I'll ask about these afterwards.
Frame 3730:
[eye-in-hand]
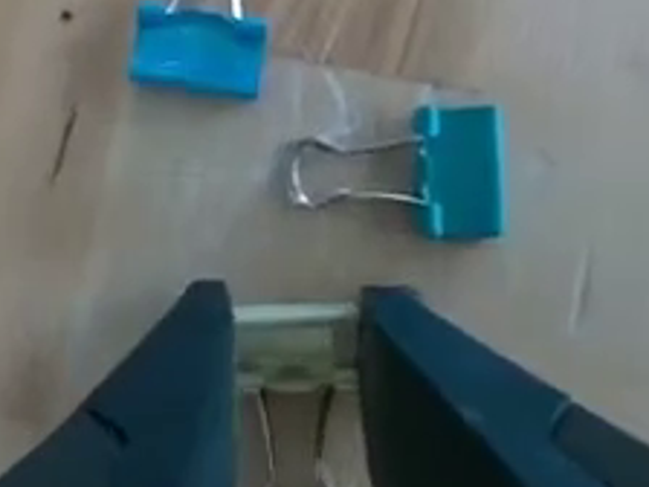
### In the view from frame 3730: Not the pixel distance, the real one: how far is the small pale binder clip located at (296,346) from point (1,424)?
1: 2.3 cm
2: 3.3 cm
2

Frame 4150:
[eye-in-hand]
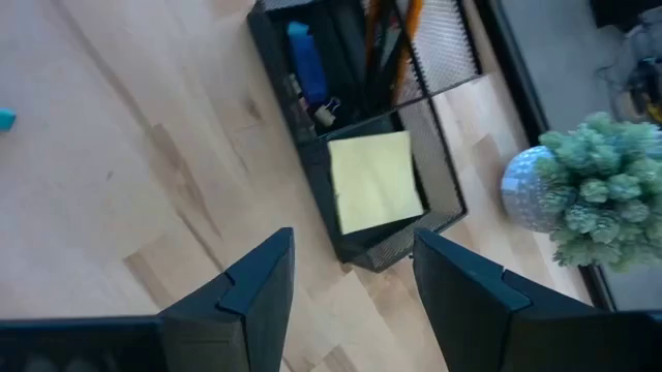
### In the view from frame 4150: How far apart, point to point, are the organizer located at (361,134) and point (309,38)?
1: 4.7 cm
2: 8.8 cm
2

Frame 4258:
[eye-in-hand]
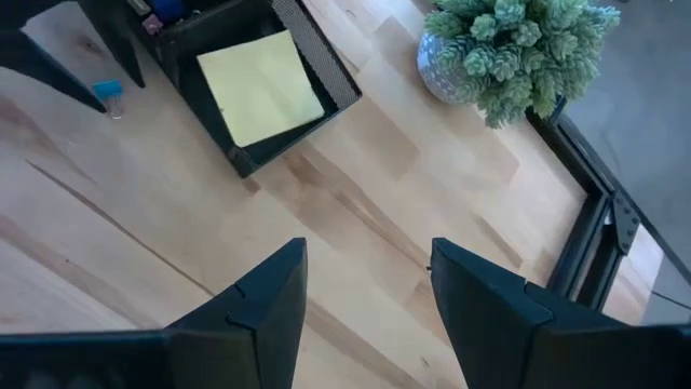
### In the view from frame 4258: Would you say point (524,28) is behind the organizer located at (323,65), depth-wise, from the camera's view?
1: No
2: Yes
1

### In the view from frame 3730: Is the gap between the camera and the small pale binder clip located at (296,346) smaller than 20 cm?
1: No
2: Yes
2

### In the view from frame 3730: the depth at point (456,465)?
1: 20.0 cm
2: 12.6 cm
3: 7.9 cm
3

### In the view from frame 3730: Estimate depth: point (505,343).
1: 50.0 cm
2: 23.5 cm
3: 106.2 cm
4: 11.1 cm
4

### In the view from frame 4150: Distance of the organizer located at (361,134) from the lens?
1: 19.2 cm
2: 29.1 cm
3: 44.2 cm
2

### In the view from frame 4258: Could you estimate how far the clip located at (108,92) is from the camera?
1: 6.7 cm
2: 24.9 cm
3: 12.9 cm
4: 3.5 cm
2

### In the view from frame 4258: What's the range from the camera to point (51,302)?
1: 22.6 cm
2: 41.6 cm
1

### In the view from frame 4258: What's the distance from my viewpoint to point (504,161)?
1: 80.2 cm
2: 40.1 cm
2

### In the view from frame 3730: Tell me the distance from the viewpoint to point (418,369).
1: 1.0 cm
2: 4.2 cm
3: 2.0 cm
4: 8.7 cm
4

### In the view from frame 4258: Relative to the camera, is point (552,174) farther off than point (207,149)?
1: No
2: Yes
2

